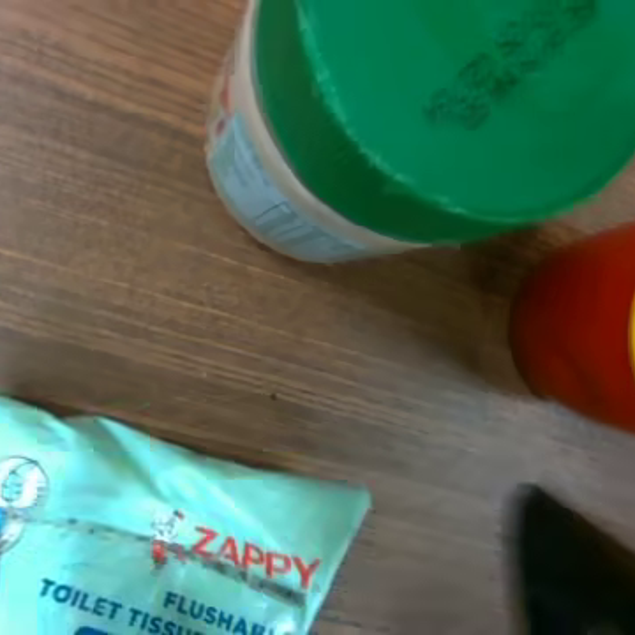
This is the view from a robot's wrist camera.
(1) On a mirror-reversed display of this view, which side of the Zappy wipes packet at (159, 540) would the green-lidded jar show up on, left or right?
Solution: left
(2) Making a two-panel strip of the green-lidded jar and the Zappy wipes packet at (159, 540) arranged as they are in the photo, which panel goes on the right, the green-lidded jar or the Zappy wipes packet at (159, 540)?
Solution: the green-lidded jar
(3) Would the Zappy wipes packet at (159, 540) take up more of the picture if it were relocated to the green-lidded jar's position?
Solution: yes
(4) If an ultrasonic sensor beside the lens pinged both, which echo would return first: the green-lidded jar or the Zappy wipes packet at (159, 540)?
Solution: the green-lidded jar
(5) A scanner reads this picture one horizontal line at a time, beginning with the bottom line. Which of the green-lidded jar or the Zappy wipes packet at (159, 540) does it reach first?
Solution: the Zappy wipes packet
